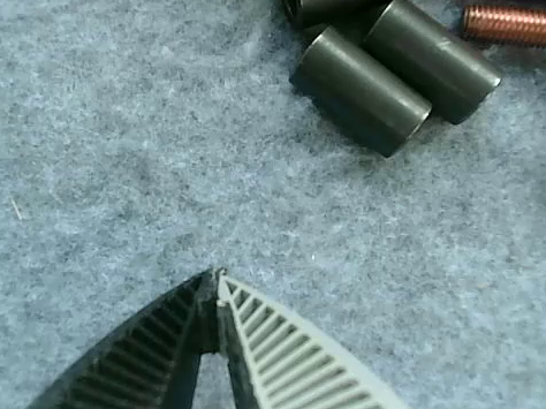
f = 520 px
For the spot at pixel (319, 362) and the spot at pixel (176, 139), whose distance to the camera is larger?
the spot at pixel (176, 139)
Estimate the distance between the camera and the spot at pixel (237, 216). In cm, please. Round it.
about 14 centimetres
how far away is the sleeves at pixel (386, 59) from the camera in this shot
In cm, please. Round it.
about 14 centimetres
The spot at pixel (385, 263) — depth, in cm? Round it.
about 14 centimetres
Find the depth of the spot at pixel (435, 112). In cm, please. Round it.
about 14 centimetres
